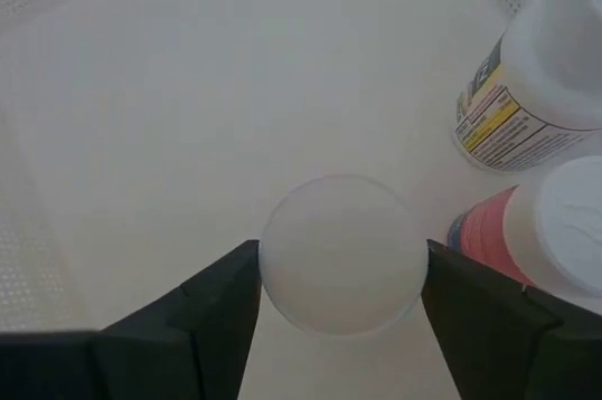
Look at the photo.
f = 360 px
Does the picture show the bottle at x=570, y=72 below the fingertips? No.
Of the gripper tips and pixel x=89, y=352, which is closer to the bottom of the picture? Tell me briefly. Pixel x=89, y=352 is closer to the bottom edge than the gripper tips.
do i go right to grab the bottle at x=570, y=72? yes
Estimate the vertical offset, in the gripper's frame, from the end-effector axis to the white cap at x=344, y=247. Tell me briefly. 1.1 cm up in the wrist view.
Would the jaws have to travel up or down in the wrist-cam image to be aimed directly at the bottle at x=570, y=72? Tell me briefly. Up from the camera's view.
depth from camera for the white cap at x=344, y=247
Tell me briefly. 9.5 cm or so.
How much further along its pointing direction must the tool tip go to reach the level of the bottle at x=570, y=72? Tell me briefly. Around 1.7 cm to go.
